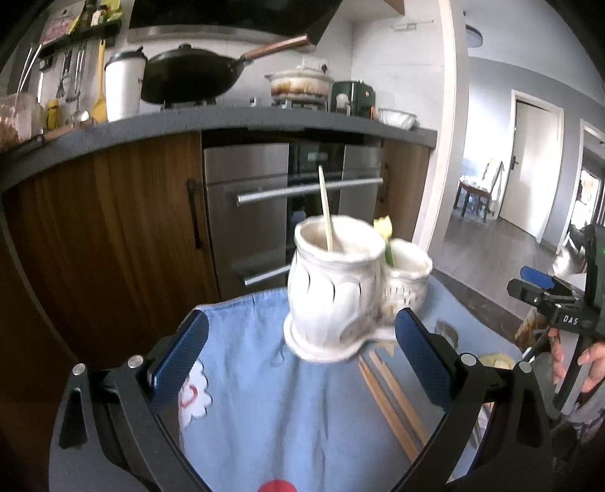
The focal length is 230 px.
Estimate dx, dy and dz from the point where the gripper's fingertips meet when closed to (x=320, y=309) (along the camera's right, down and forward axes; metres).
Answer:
(0.019, 0.019, 0.070)

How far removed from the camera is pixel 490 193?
2.108 meters

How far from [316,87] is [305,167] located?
38.6cm

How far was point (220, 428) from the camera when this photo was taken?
167mm

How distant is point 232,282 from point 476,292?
1.452 m

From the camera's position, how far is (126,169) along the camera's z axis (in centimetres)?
31.2

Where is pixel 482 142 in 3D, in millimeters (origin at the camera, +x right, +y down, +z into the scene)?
(2594, -1517, 2270)

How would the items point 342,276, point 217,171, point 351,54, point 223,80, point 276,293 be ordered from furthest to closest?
point 351,54 > point 223,80 > point 217,171 > point 276,293 > point 342,276

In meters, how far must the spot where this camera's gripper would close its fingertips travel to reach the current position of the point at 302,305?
0.081

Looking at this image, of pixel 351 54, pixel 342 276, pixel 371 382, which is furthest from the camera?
pixel 351 54

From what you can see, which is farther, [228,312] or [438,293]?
[438,293]

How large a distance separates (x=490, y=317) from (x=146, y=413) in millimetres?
1509

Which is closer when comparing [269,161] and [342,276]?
[342,276]

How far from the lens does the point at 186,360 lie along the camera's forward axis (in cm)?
8.2

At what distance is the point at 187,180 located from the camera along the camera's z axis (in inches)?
15.44

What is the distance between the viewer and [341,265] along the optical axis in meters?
0.182

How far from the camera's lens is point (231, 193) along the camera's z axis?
0.474 m

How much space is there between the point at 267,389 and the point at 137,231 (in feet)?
1.213

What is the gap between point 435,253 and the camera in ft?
4.025

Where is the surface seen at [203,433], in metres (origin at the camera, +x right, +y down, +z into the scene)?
(-0.093, 0.178, 0.158)

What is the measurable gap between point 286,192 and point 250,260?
199 millimetres

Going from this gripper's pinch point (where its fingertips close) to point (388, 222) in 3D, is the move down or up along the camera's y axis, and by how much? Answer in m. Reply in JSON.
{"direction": "up", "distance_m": 0.068}

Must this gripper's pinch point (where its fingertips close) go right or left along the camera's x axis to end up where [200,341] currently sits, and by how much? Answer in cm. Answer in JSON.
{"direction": "left", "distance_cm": 4.8}

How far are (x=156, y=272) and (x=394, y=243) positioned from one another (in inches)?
18.00

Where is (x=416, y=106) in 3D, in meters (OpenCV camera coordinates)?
(0.590, -0.713, 0.898)

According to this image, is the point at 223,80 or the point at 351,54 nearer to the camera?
the point at 223,80

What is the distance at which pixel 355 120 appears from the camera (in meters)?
0.553
